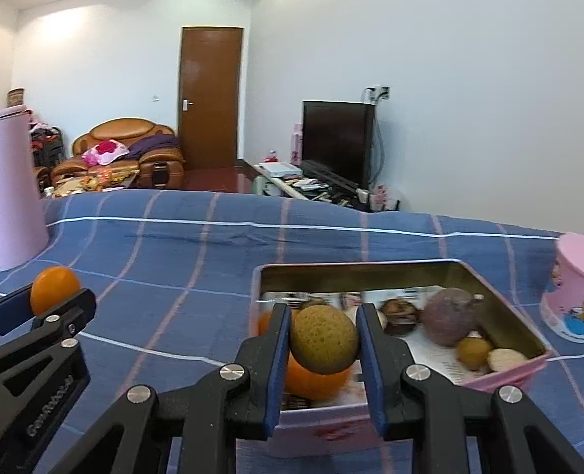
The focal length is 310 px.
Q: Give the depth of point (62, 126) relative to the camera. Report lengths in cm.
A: 316.5 cm
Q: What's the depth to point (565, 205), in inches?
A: 28.3 in
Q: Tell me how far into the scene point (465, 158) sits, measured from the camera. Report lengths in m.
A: 1.106 m
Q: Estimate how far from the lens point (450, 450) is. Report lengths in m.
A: 0.044 m
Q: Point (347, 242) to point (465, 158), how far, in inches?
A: 41.8 in
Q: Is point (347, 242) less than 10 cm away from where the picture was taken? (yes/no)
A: no
